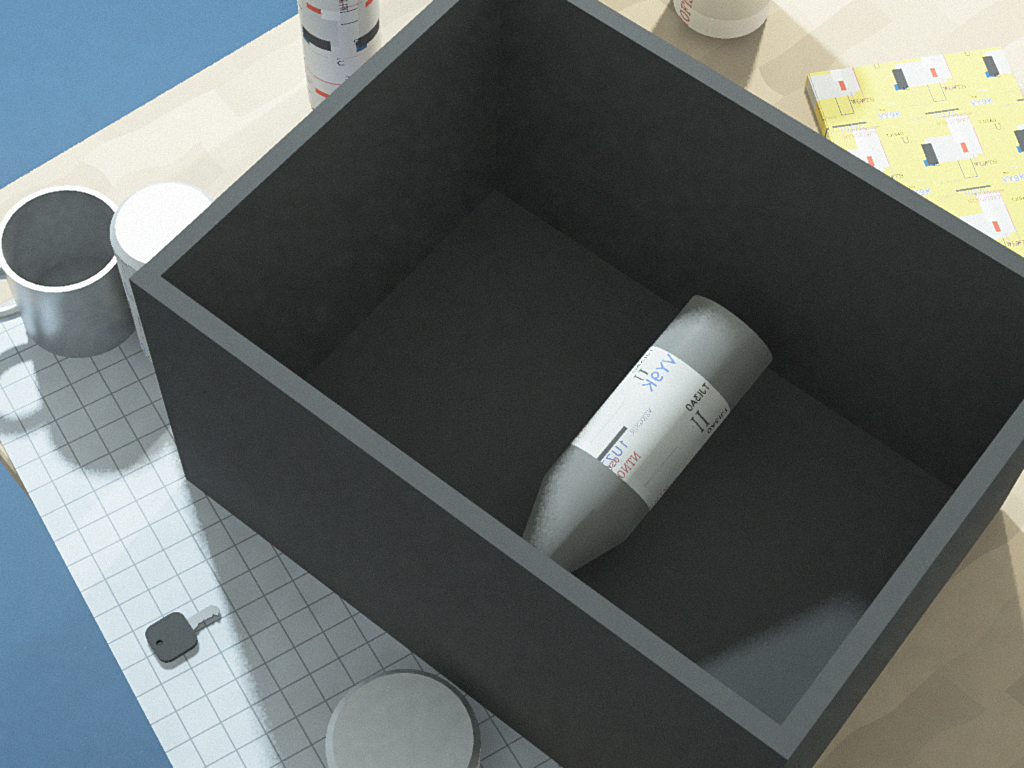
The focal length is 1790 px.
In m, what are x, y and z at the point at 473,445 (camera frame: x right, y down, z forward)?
(-0.024, 0.038, 1.107)

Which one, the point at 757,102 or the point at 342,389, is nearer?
the point at 757,102

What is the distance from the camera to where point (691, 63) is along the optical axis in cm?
98.5

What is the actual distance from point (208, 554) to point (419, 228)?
24.5 centimetres

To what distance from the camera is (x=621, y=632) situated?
2.672ft

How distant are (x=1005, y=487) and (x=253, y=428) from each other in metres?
0.42

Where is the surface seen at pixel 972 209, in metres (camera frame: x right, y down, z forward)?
(0.308, -0.117, 1.200)

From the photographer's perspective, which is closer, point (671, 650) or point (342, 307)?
point (671, 650)

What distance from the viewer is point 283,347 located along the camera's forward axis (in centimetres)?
107.5

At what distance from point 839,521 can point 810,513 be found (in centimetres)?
1.8

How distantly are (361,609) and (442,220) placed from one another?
0.27m

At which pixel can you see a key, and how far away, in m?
(177, 633), 1.039 m

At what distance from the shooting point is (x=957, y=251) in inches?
36.96

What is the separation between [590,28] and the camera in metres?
1.01

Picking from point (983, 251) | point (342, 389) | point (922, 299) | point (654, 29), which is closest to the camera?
point (983, 251)

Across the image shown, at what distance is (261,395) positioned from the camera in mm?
898

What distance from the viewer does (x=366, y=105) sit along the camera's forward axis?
3.229 feet

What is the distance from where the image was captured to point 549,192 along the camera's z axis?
116.4 cm
